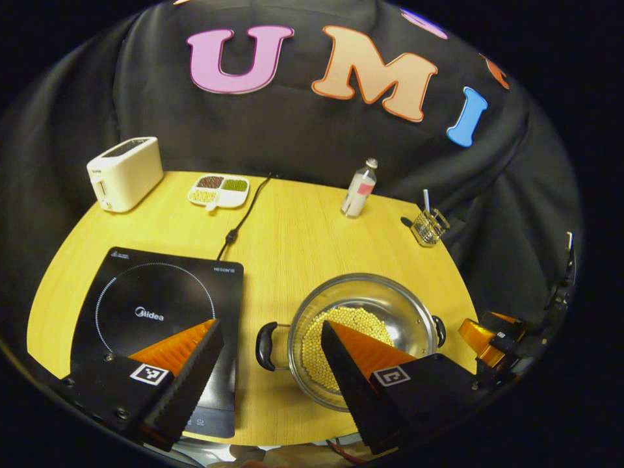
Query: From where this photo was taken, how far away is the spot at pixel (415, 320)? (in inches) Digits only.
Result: 11.7
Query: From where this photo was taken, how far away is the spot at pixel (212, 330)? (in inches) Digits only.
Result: 4.6
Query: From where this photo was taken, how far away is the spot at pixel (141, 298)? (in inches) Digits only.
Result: 8.0
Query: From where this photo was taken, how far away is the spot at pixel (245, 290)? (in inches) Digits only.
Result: 12.9
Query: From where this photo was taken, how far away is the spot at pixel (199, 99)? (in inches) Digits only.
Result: 15.5
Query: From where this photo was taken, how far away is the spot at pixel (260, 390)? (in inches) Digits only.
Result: 8.2
